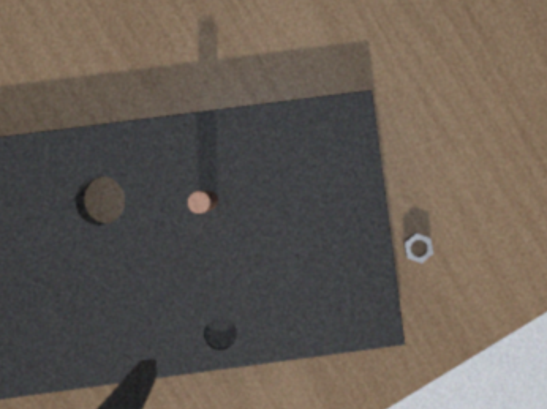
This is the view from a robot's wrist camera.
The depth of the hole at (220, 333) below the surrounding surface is 0.3 centimeters.
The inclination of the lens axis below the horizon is 87°.
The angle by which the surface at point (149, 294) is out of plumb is 90°.
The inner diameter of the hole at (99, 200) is 1.8 centimeters.
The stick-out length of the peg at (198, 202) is 2.2 centimeters.
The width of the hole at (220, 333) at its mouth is 1.2 centimeters.
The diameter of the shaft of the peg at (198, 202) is 0.7 centimeters.
